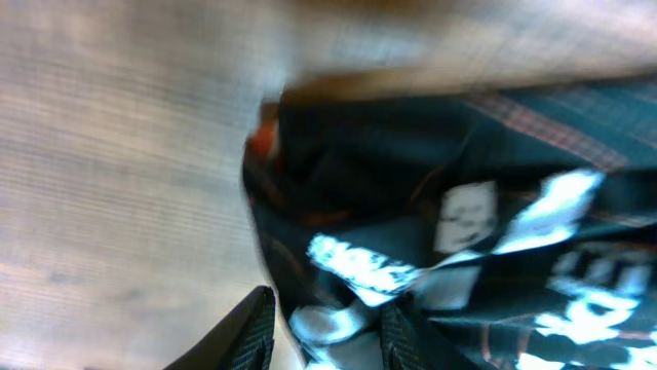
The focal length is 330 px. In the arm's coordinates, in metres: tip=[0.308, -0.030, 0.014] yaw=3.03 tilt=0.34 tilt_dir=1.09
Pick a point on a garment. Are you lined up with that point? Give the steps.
Garment: at (382, 183)
Where the gripper would land: (326, 303)
Error right in the image ~ 0.011 m
Error up in the image ~ 0.035 m
Image right, in the arm's axes = (cos(yaw), sin(yaw)) = (cos(3.03), sin(3.03)) = (-0.994, 0.111)
Image up, in the arm's axes = (-sin(yaw), cos(yaw)) = (-0.111, -0.994)
Move = error right * image right + error up * image up = 0.011 * (-0.994, 0.111) + 0.035 * (-0.111, -0.994) = (-0.015, -0.034) m
New position = tip + move = (0.308, -0.030) + (-0.015, -0.034) = (0.293, -0.064) m
Distance to move = sqrt((-0.015)**2 + (-0.034)**2) = 0.037 m
Lined up (within 0.02 m)? 0.037 >= 0.02, so no
